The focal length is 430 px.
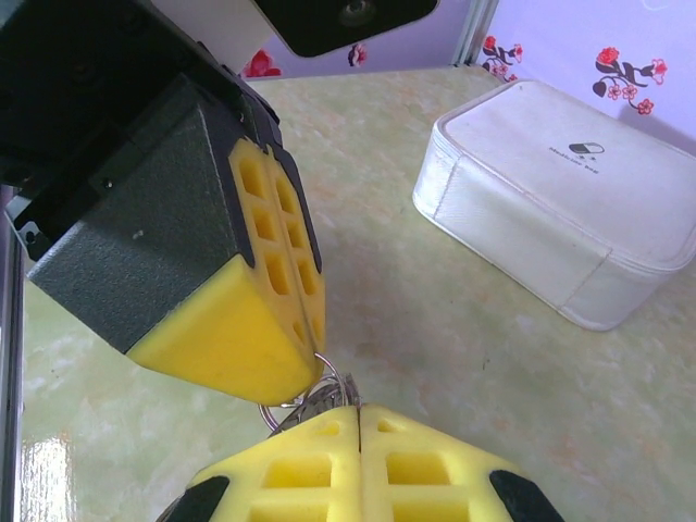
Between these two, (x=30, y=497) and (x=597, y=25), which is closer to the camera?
(x=30, y=497)

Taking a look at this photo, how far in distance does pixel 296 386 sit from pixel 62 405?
10.55 inches

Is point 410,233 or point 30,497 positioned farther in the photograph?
point 410,233

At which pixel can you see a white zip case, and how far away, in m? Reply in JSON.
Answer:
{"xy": [566, 196], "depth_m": 0.378}

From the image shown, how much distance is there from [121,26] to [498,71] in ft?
2.715

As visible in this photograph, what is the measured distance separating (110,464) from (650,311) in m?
0.493

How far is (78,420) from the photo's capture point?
28.2 centimetres

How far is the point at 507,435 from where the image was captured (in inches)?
12.59

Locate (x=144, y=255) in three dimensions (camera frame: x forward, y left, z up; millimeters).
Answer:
(91, 45, 1)

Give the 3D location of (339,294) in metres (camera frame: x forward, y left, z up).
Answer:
(0.384, 0.010, -0.029)

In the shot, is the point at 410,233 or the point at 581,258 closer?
the point at 581,258

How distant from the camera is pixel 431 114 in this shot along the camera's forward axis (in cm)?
62.4

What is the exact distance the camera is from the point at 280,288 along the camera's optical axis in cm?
10.2

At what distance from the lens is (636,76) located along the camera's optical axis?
0.568 meters

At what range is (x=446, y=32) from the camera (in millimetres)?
789

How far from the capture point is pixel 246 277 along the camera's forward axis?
0.280 ft

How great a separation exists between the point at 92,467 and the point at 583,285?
39.9 centimetres

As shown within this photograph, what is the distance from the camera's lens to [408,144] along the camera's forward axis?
56.2 centimetres
